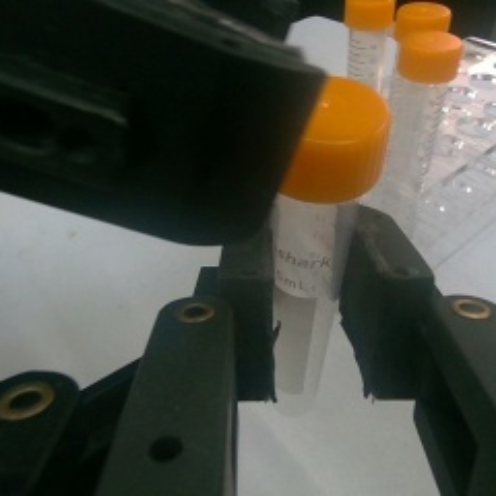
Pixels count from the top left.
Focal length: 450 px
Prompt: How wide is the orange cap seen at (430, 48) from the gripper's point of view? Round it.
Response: 2 cm

